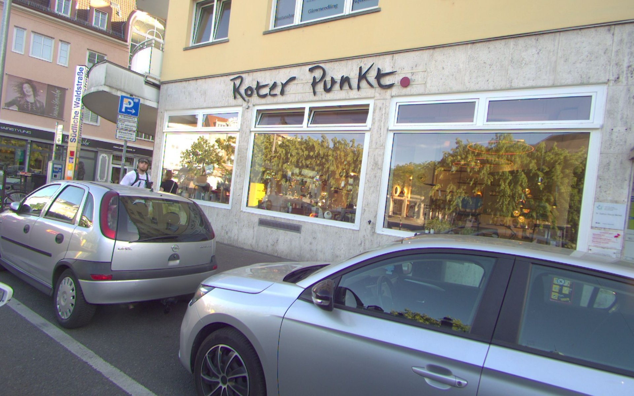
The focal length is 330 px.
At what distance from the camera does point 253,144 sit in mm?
8181

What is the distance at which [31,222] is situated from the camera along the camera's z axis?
3792mm

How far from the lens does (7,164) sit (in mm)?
23968

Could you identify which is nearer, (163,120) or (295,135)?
(295,135)

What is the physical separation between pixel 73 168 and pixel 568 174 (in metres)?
19.3

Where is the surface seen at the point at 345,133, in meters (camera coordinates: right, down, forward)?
(0.58, -1.50, 6.89)

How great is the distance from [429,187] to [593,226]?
6.53 metres

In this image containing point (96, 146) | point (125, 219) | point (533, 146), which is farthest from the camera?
point (96, 146)

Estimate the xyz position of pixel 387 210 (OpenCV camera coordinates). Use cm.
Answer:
(136, 6, 647)

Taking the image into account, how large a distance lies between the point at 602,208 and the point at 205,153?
1075 cm

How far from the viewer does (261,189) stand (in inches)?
343

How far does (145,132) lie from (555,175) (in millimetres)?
17153

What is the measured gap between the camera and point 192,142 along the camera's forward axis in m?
11.0

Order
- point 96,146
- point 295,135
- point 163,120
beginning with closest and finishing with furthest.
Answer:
point 295,135 < point 163,120 < point 96,146

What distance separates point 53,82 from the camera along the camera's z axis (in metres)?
22.0

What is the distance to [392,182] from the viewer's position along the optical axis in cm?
648

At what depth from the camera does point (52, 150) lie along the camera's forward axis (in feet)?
73.6

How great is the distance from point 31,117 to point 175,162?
60.7 feet

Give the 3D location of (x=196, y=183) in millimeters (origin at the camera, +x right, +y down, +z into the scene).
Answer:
(-3538, -662, 9493)

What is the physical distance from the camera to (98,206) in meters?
3.26

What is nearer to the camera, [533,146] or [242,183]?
[533,146]

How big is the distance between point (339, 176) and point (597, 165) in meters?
8.32

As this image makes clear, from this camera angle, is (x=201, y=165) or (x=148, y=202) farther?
(x=201, y=165)
